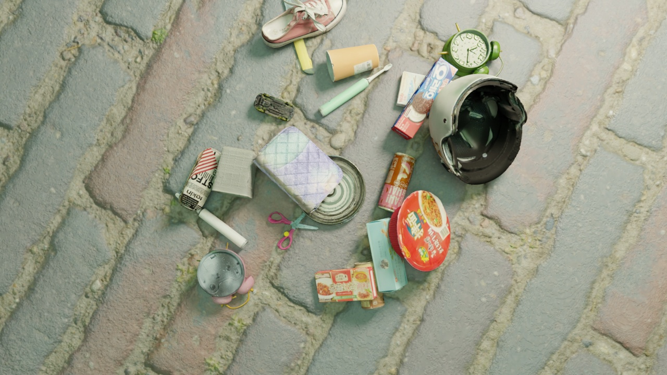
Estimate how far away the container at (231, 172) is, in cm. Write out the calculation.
Edge pixels: (240, 148), (232, 194)
True size parallel to the image plane ≈ 11.7 cm
Size in the image = √((240 - 232)² + (194 - 148)²) = 47 px
Focal length ≈ 480 px
Distance from the camera = focal length × true size / size in the image = 480 × 11.7 / 47 = 119.5 cm
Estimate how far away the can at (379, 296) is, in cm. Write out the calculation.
Edge pixels: (365, 262), (373, 308)
True size parallel to the image plane ≈ 11.8 cm
Size in the image = √((373 - 365)² + (308 - 262)²) = 47 px
Distance from the camera = focal length × true size / size in the image = 480 × 11.8 / 47 = 120.5 cm
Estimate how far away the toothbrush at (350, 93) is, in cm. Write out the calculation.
Edge pixels: (320, 113), (392, 64)
True size parallel to the image plane ≈ 22.2 cm
Size in the image = √((392 - 320)² + (113 - 64)²) = 87 px
Distance from the camera = focal length × true size / size in the image = 480 × 22.2 / 87 = 122.5 cm
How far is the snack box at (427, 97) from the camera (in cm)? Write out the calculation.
Edge pixels: (448, 62), (400, 135)
True size parallel to the image plane ≈ 21.5 cm
Size in the image = √((448 - 400)² + (135 - 62)²) = 87 px
Distance from the camera = focal length × true size / size in the image = 480 × 21.5 / 87 = 118.6 cm
